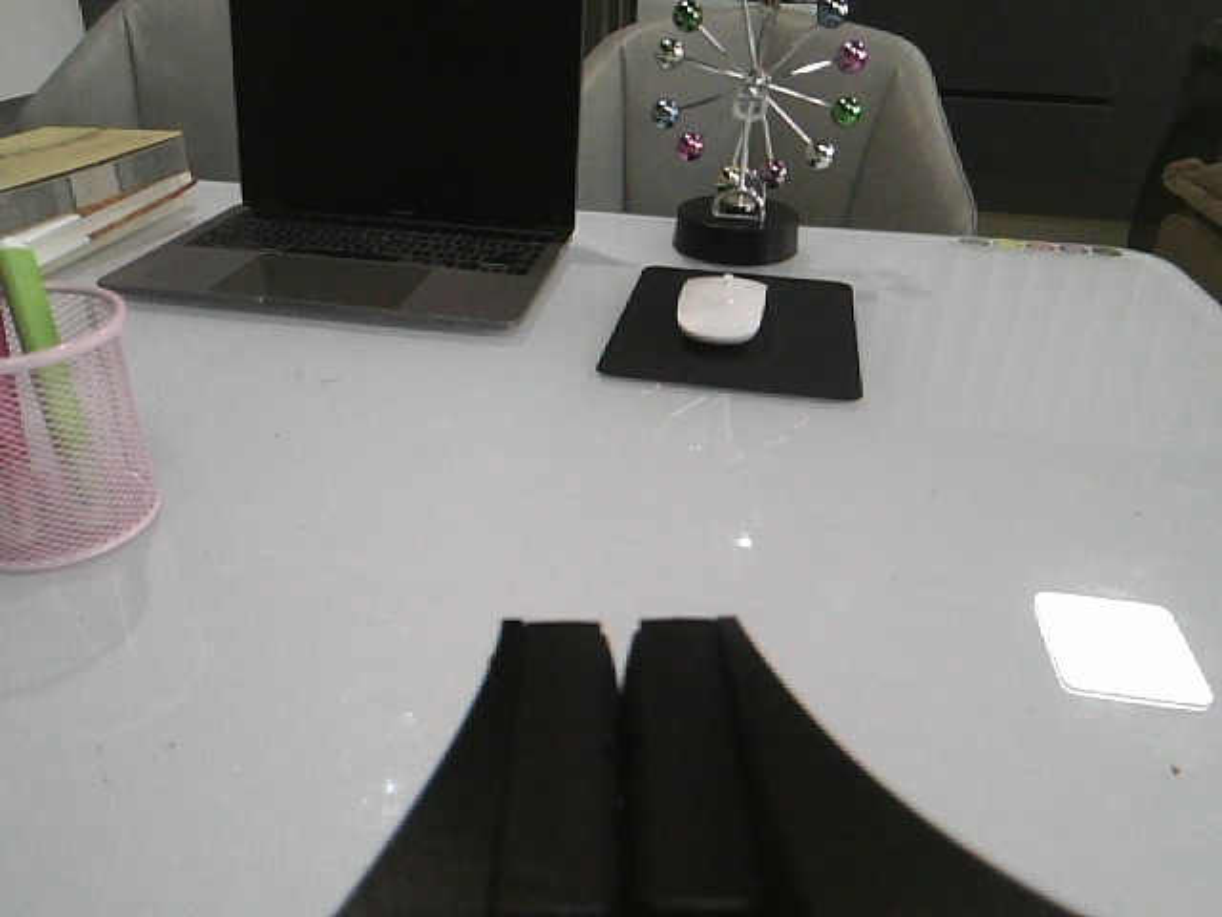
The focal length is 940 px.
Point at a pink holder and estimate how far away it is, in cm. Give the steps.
Location: (79, 488)
Endpoints: (80, 287), (80, 560)
Apparent size = 560 − 287 = 273 px
True size ≈ 12.2 cm
Depth = focal length × true size / apparent size = 940 × 12.2 / 273 = 42.0 cm
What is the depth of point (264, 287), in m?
0.665
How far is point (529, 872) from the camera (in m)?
0.074
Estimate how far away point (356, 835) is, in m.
0.296
